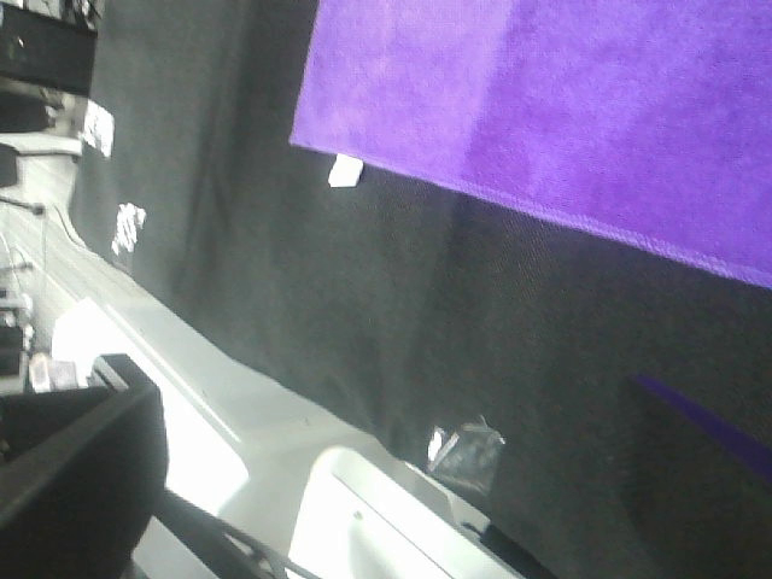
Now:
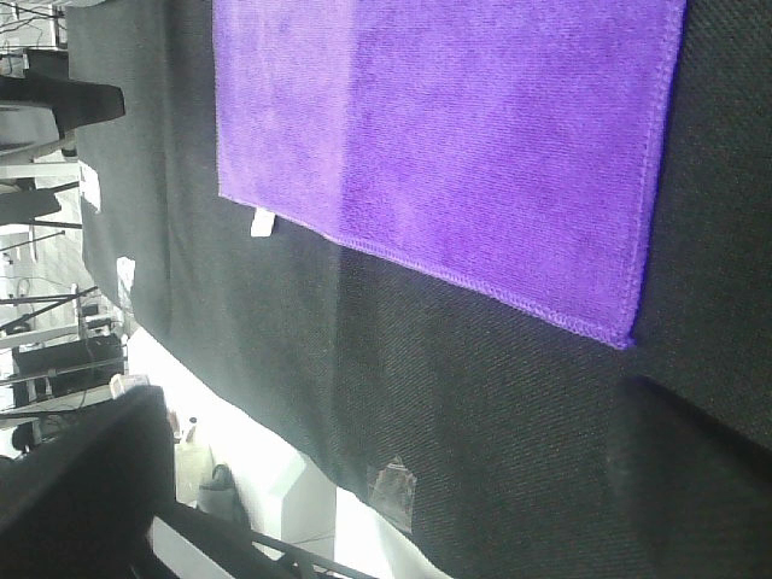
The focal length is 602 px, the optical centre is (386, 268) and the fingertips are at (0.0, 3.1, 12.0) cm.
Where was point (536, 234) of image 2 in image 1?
[713, 186]
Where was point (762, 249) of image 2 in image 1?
out of view
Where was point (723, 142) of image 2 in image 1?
out of view
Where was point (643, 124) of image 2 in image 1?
out of view
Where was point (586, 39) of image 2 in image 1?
out of view
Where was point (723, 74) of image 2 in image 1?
out of view
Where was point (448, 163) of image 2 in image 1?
[613, 114]
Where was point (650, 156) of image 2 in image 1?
out of view
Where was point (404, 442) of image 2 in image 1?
[495, 400]
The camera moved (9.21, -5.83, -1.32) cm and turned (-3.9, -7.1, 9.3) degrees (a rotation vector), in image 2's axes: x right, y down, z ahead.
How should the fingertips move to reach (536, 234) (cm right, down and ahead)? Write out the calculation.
Same point in image 1: (713, 186)
Lens distortion: small
Without the rotation = (713, 186) rotated by (3.9, 7.1, -9.3) degrees = (800, 72)
Shift in x = 800 - 536 = 264 px
Pixels from centre = 800 - 386 = 414 px
Depth = (focal length · move right - pixels from centre · move ahead) / shift = (602 · 9.21 - 414 · (-1.32)) / 264 = (5544.42 - (-546.48)) / 264 = 6090.9 / 264 = 23.1 cm
Right of the camera = (x - centre x) · depth / focal length = (536 - 386) · 23.1 / 602 = 5.8 cm
Down from the camera = (y - centre y) · depth / focal length = (234 - 268) · 23.1 / 602 = -1.3 cm
From the fingertips = (right, down, depth) - fingertips = (5.8, -1.3, 23.1) - (0.0, 3.1, 12.0) = (5.8, -4.4, 11.1) cm
Between the fingers? no
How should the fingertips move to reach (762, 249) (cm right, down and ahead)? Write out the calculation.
Same point in image 1: out of view, so can't triangulate
Depth by eye ≈ 17.8 cm
Right of the camera = (x - centre x) · depth / focal length = (762 - 386) · 17.8 / 602 = 11.1 cm
Down from the camera = (y - centre y) · depth / focal length = (249 - 268) · 17.8 / 602 = -0.6 cm
From the fingertips = (right, down, depth) - fingertips = (11.1, -0.6, 17.8) - (0.0, 3.1, 12.0) = (11.1, -3.7, 5.8) cm
Between the fingers? no
